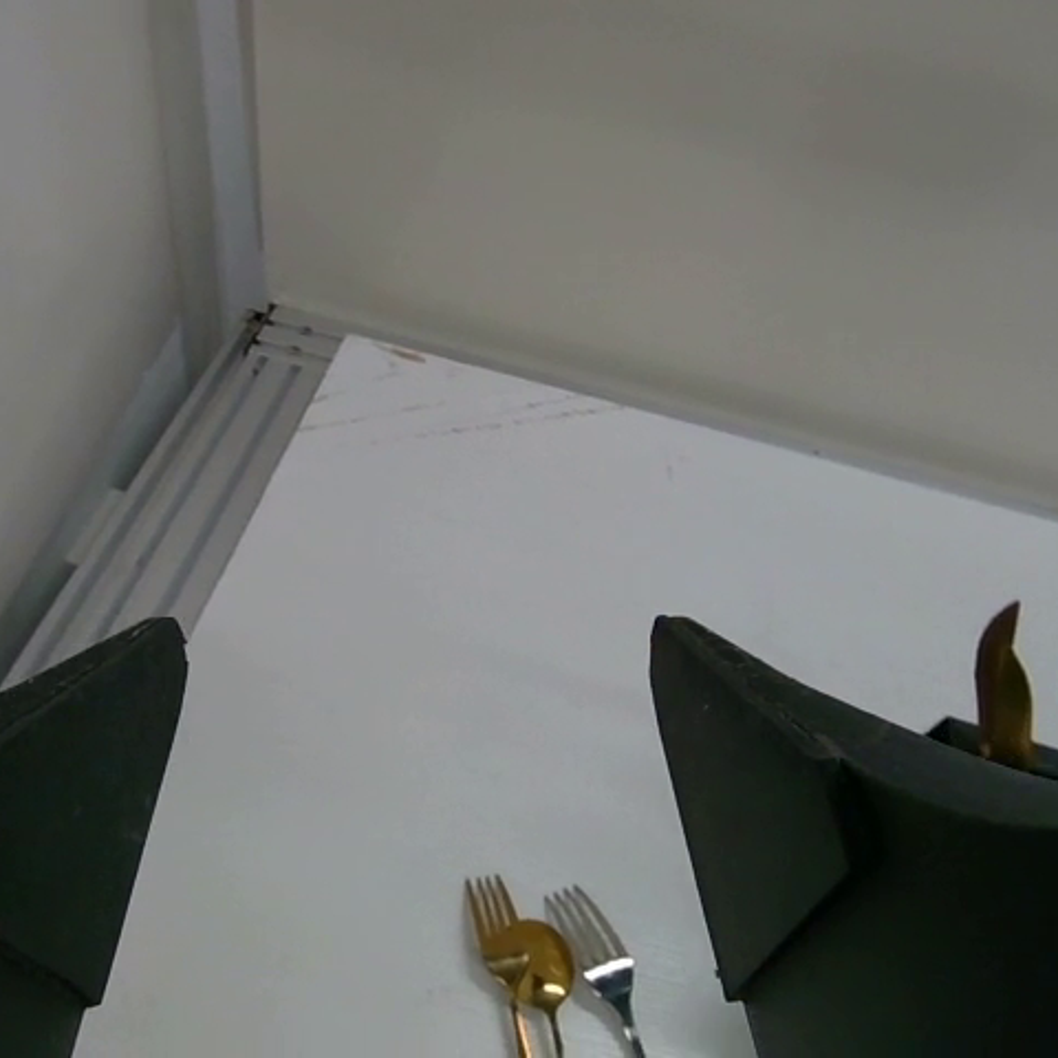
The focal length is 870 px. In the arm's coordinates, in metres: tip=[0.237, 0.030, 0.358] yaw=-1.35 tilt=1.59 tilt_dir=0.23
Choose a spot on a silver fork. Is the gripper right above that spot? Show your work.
Silver fork: pixel (602, 957)
Where the gripper would land: (337, 1039)
Error right in the picture ≈ 0.135 m
Error up in the picture ≈ 0.039 m
Picture right, in the arm's axes = (cos(yaw), sin(yaw)) = (cos(-1.35), sin(-1.35)) = (0.219, -0.976)
Picture up, in the arm's axes = (-sin(yaw), cos(yaw)) = (0.976, 0.219)
Move = error right * picture right + error up * picture up = 0.135 * (0.219, -0.976) + 0.039 * (0.976, 0.219) = (0.068, -0.123) m
New position = tip + move = (0.237, 0.030) + (0.068, -0.123) = (0.305, -0.093) m
Length of the move = sqrt(0.068^2 + (-0.123)^2) = 0.141 m
Lined up (within 0.02 m)? 0.141 >= 0.02, so no
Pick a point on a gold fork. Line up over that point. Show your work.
Gold fork: pixel (490, 902)
Where the gripper would land: (337, 1039)
Error right in the picture ≈ 0.076 m
Error up in the picture ≈ 0.066 m
Picture right, in the arm's axes = (cos(yaw), sin(yaw)) = (cos(-1.35), sin(-1.35)) = (0.219, -0.976)
Picture up, in the arm's axes = (-sin(yaw), cos(yaw)) = (0.976, 0.219)
Move = error right * picture right + error up * picture up = 0.076 * (0.219, -0.976) + 0.066 * (0.976, 0.219) = (0.081, -0.060) m
New position = tip + move = (0.237, 0.030) + (0.081, -0.060) = (0.318, -0.030) m
Length of the move = sqrt(0.081^2 + (-0.060)^2) = 0.101 m
Lined up before moving (within 0.02 m)? 0.101 >= 0.02, so no
